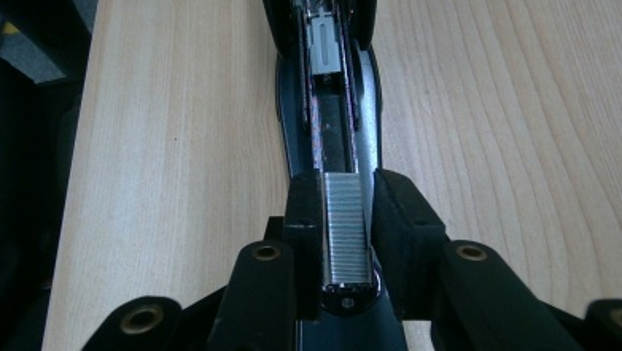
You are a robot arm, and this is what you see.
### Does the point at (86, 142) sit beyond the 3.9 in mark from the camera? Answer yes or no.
yes

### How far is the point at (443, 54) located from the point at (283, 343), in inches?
Just about 7.2 in.

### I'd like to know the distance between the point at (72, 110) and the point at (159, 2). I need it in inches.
It's about 5.9 in.

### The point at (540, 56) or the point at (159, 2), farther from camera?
I think the point at (159, 2).

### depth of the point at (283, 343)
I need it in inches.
About 1.9 in.

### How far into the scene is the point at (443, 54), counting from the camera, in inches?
Looks like 7.4 in.

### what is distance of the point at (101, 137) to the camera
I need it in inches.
About 7.5 in.

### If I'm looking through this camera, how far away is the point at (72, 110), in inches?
I'd say 12.0 in.

